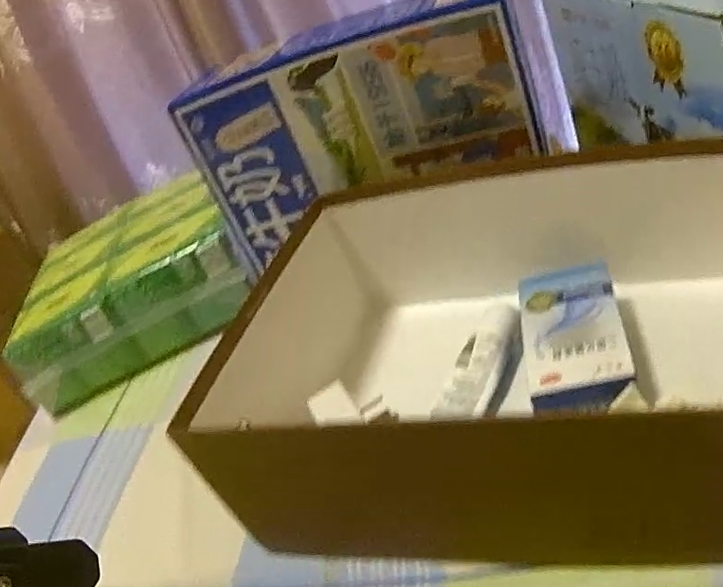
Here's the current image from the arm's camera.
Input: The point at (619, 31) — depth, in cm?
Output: 47.8
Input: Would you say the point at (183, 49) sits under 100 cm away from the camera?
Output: No
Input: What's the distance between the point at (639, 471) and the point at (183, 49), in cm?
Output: 147.9
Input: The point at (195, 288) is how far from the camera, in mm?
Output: 635
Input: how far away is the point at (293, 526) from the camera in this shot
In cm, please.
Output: 38.3
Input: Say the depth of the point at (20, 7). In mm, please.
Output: 1472
